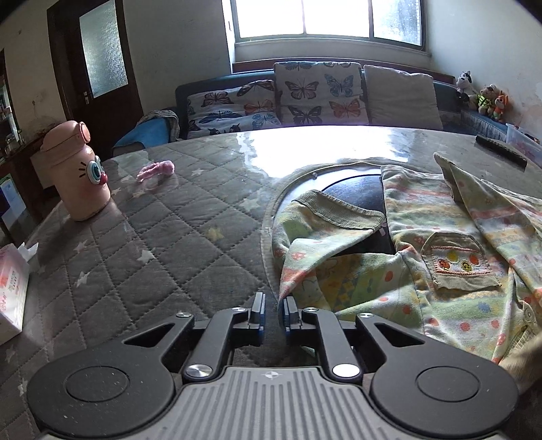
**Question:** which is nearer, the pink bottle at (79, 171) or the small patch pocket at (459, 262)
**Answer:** The small patch pocket

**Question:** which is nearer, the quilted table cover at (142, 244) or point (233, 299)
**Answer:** Point (233, 299)

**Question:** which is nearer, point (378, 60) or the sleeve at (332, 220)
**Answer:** The sleeve at (332, 220)

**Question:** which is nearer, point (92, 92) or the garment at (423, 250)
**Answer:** The garment at (423, 250)

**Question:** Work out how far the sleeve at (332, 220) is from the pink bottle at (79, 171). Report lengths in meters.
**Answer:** Around 0.346 m

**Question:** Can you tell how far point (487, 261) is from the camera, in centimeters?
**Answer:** Around 19.0 cm

